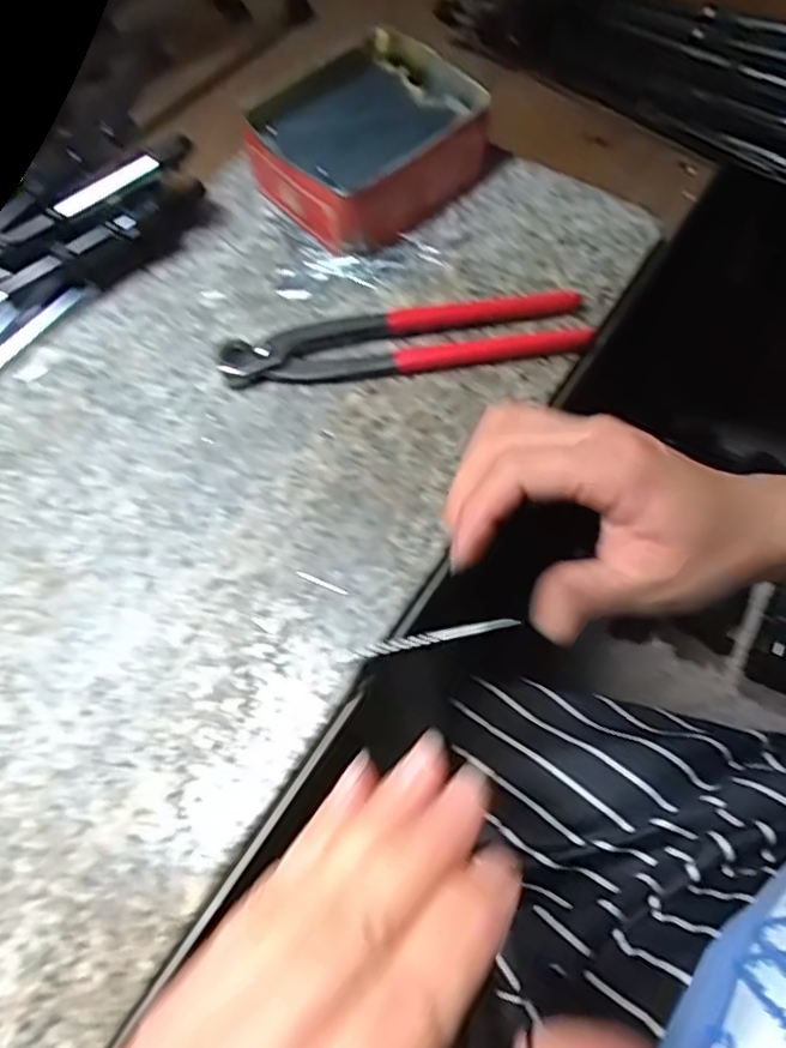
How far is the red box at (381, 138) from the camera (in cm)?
41.8
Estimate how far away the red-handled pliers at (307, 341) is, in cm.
37.9
